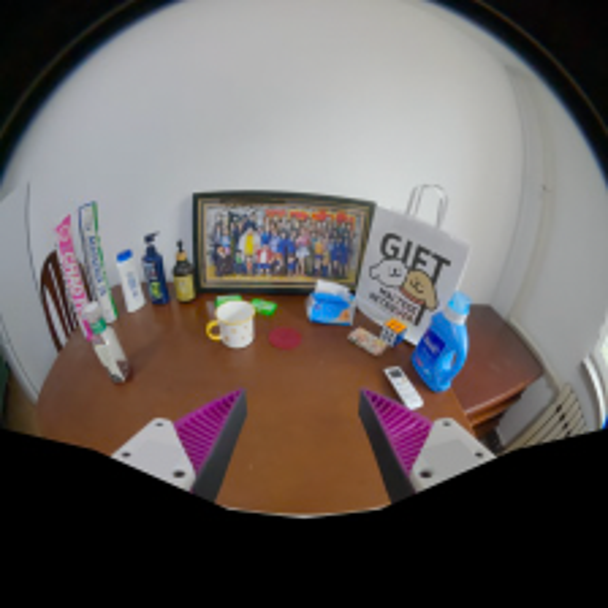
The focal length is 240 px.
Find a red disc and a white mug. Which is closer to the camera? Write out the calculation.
Red disc: pixel (286, 337), depth ≈ 63.3 cm
White mug: pixel (242, 332), depth ≈ 55.6 cm
Compare the depths: 55.6 < 63.3
Answer: white mug
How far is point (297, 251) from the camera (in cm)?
77.7
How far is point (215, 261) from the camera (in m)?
0.746
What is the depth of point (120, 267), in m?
0.550
